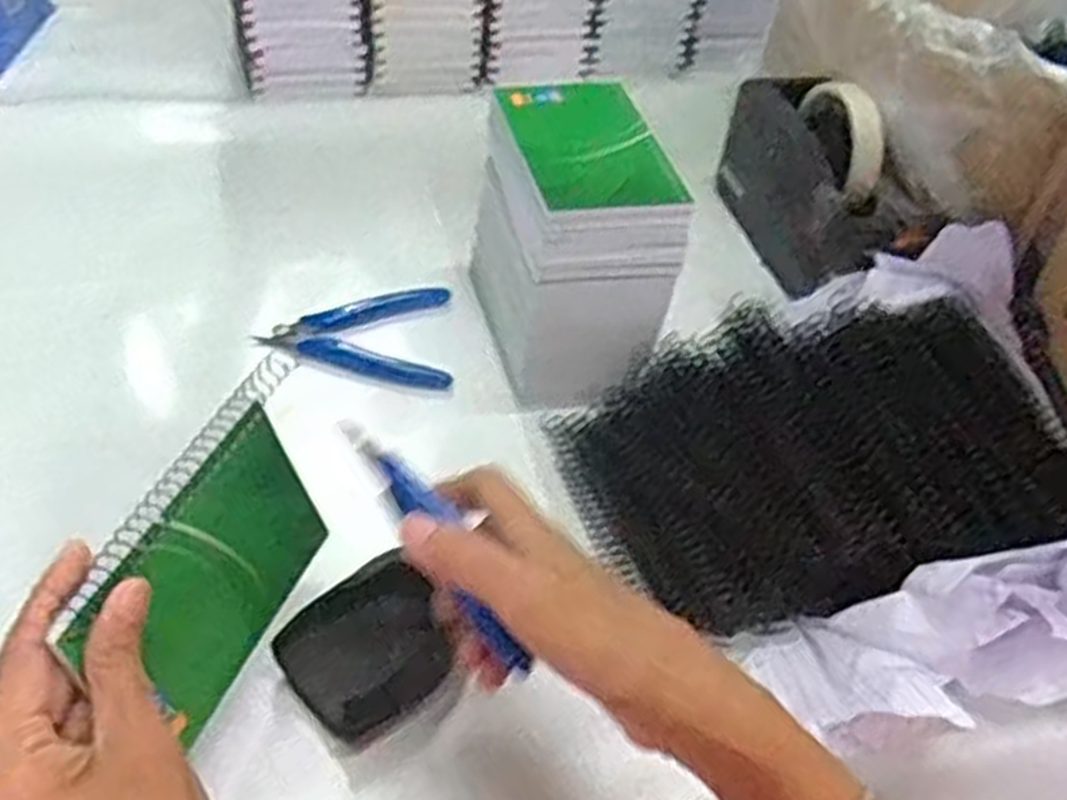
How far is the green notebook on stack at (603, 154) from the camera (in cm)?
57.6
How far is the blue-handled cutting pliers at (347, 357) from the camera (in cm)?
63.4
